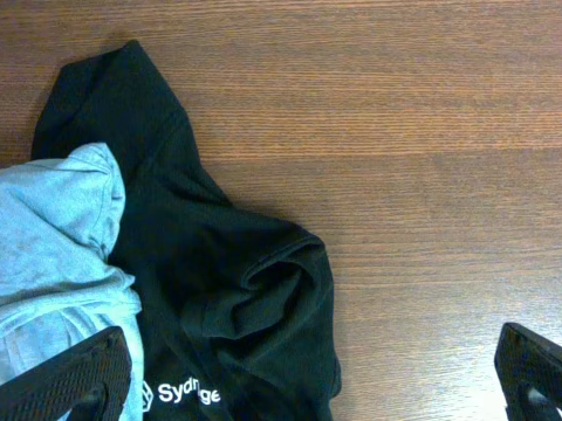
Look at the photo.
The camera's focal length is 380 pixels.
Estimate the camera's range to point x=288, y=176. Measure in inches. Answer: 11.6 inches from the camera.
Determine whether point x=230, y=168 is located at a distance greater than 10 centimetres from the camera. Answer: yes
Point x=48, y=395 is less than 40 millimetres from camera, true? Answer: no
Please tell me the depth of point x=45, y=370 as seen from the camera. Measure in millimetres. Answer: It's roughly 74 millimetres from the lens.
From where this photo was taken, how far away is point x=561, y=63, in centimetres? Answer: It's roughly 29.4 centimetres from the lens.
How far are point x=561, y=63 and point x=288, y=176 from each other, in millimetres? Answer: I'd say 247 millimetres.
